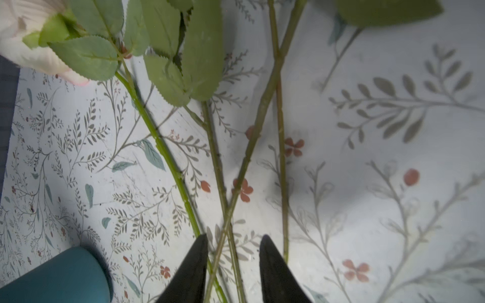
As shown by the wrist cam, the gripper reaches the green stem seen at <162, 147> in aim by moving up.
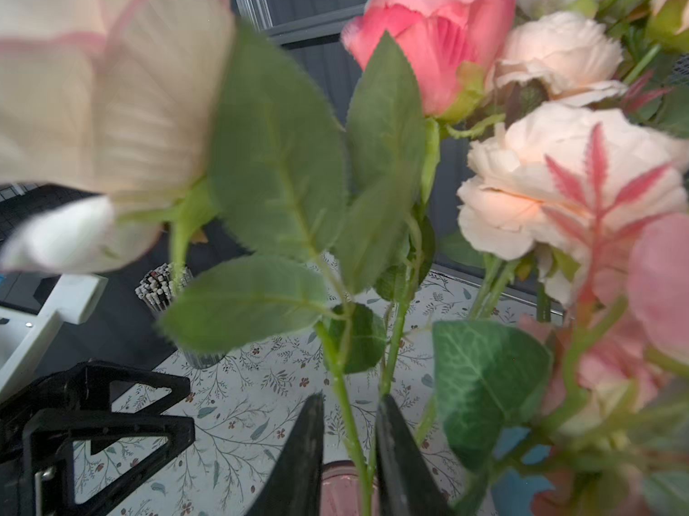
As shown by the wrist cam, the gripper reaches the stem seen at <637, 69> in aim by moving up.
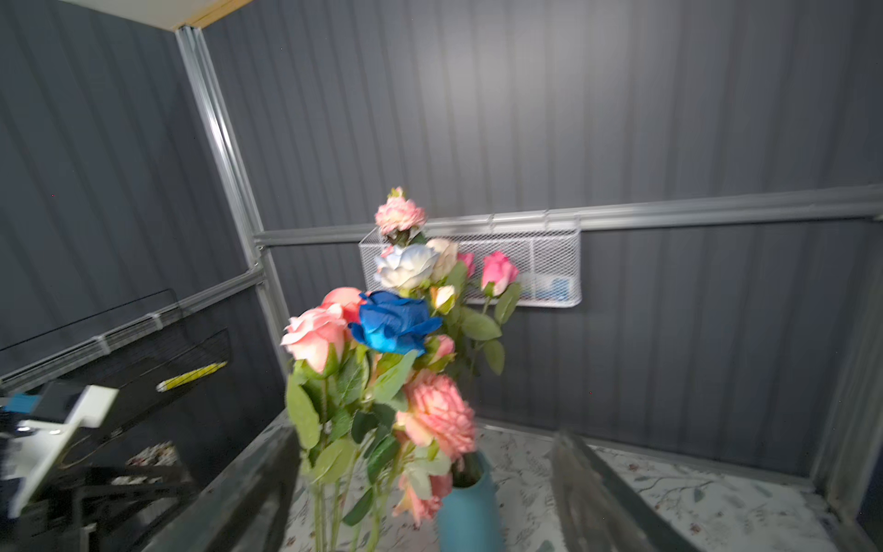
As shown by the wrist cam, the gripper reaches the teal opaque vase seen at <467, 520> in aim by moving down.
